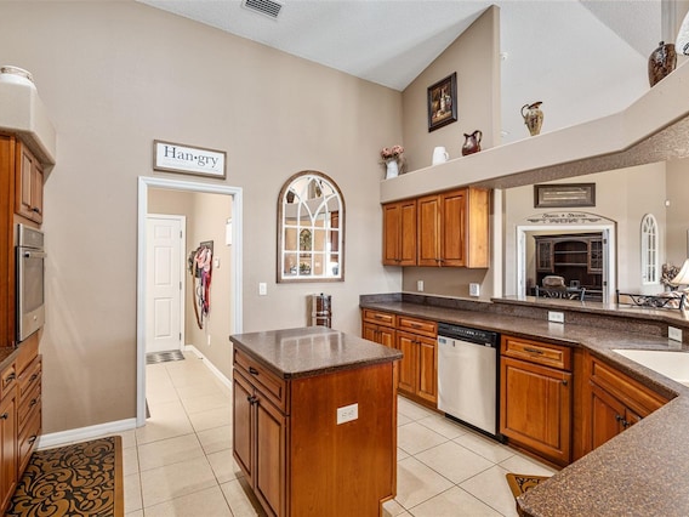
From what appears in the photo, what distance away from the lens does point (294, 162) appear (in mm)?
4110

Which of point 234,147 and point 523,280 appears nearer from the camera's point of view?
point 234,147

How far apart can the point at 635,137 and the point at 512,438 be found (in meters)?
2.26

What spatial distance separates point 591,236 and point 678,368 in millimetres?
5159

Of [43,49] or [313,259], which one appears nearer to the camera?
[43,49]

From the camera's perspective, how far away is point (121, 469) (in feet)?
8.62

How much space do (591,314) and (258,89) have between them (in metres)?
3.73

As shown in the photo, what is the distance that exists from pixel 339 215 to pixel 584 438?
10.2 feet

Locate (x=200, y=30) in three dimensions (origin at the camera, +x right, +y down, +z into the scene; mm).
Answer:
(-1365, -2169, 3578)

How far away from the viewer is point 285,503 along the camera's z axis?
173 centimetres

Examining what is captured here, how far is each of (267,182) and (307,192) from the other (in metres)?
0.49

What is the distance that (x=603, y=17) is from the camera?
10.9 feet

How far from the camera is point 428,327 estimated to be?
349cm

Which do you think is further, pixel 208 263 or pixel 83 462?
pixel 208 263

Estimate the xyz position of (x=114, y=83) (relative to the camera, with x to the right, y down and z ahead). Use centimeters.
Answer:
(-195, -149, 322)

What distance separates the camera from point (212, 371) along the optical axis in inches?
190

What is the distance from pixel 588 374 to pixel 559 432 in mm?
504

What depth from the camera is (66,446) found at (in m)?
2.96

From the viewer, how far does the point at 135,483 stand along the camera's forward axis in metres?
2.45

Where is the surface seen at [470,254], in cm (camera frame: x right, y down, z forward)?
(121, -4, 350)

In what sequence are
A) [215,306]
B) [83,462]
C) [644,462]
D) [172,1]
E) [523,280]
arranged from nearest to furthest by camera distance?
[644,462] → [83,462] → [172,1] → [215,306] → [523,280]

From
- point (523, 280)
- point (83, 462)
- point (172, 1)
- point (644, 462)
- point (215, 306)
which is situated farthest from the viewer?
point (523, 280)

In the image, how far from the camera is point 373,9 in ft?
11.3
